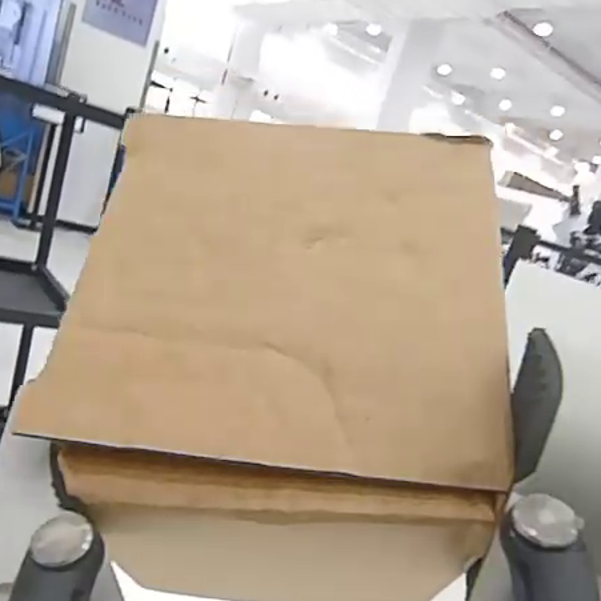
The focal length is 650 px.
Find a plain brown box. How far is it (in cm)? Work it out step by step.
Position in the image: (277, 373)
Edges: (54, 346), (508, 382)
Size in the image = sqrt((508 - 54)**2 + (382 - 346)**2) = 455 px
Actual size ~ 7.3 cm
Distance = focal length * actual size / size in the image = 650 * 7.3 / 455 = 10.4 cm
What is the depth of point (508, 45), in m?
5.743
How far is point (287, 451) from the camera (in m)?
0.094
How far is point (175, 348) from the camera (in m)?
0.104
